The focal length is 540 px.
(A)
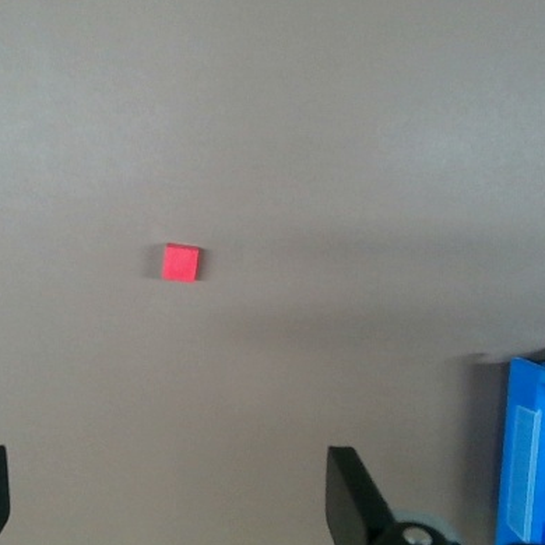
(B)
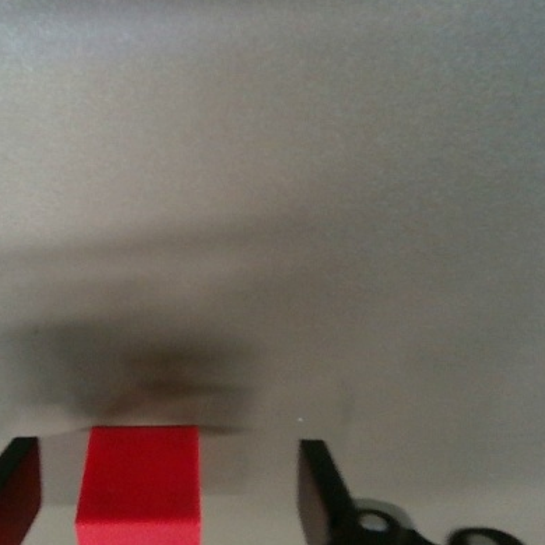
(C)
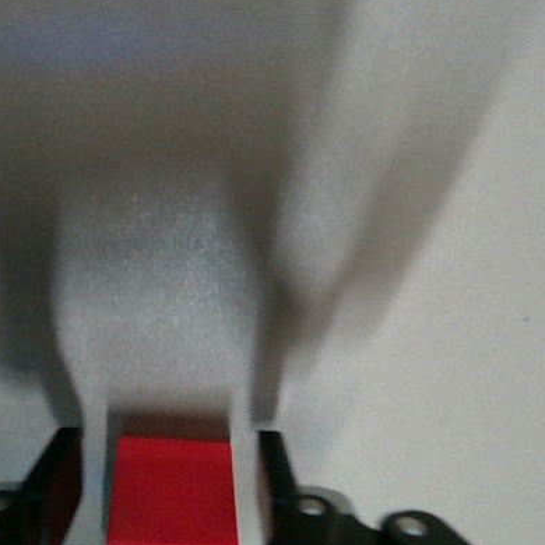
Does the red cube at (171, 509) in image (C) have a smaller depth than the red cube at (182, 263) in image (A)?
Yes.

